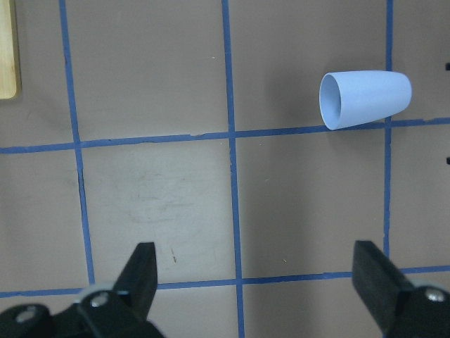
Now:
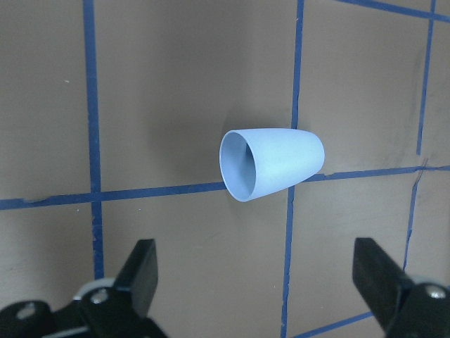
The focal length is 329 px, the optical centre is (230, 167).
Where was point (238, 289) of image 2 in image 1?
[341, 216]
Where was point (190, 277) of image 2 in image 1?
[299, 200]
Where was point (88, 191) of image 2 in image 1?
[227, 130]
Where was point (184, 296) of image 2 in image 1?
[295, 215]
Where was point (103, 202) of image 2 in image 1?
[236, 139]
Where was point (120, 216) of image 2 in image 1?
[247, 149]
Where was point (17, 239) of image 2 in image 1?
[186, 160]
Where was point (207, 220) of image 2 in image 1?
[312, 155]
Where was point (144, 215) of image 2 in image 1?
[264, 148]
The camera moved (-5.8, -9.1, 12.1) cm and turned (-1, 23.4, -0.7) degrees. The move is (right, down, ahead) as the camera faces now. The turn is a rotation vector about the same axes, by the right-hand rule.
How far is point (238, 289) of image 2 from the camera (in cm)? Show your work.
Match in image 1: (341, 216)
Lens distortion: small
With the camera's turn undone = (341, 216) rotated by (1, -23.4, 0.7) degrees = (202, 208)
Shift in y = 208 - 289 = -81 px
Pixels from centre = 208 - 167 = 41 px
Depth = (focal length * move down - pixels from centre * move ahead) / shift = (329 * (-9.1) - 41 * 12.1) / (-81) = (-2993.9 - 496.1) / (-81) = -3490 / (-81) = 43.1 cm
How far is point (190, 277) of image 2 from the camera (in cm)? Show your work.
Match in image 1: (299, 200)
Lens distortion: small
With the camera's turn undone = (299, 200) rotated by (1, -23.4, 0.7) degrees = (162, 194)
Shift in y = 194 - 277 = -83 px
Pixels from centre = 194 - 167 = 27 px
Depth = (focal length * move down - pixels from centre * move ahead) / shift = (329 * (-9.1) - 27 * 12.1) / (-83) = (-2993.9 - 326.7) / (-83) = -3320.6 / (-83) = 40.0 cm
